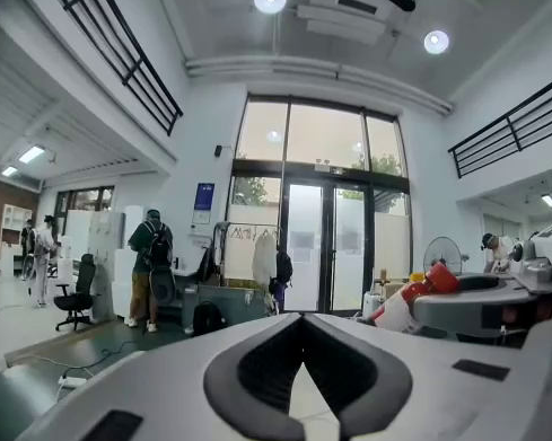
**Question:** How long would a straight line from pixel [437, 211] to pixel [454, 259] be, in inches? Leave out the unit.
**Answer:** 48.3

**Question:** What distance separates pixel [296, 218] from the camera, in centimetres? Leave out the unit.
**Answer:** 290.1

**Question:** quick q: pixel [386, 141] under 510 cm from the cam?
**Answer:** yes

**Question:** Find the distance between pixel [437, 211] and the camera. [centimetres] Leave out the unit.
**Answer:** 250.4

